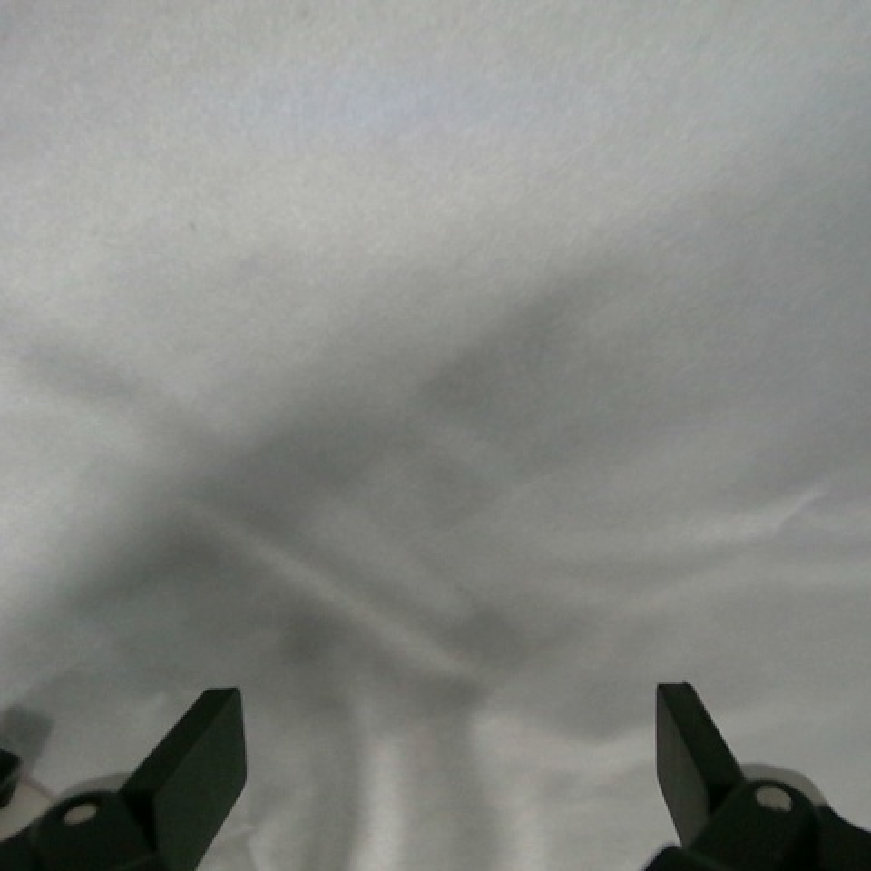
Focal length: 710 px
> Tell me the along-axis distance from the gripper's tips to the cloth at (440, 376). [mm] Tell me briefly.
The gripper's remaining advance to be level with the cloth at (440, 376) is 40 millimeters.
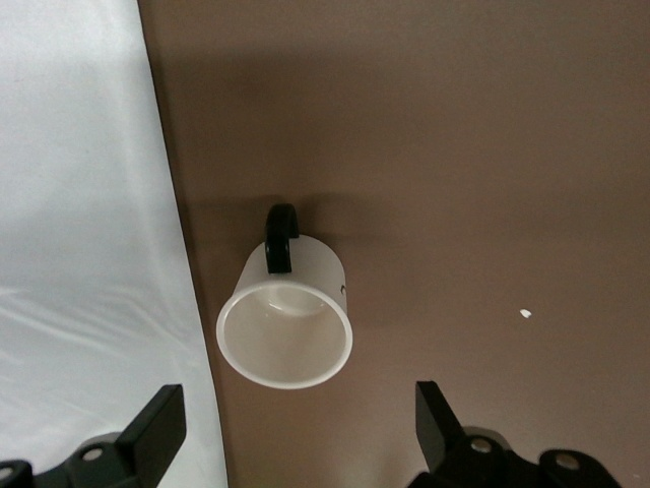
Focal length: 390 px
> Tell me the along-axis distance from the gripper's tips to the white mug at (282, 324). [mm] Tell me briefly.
The gripper's remaining advance to be level with the white mug at (282, 324) is 203 millimeters.
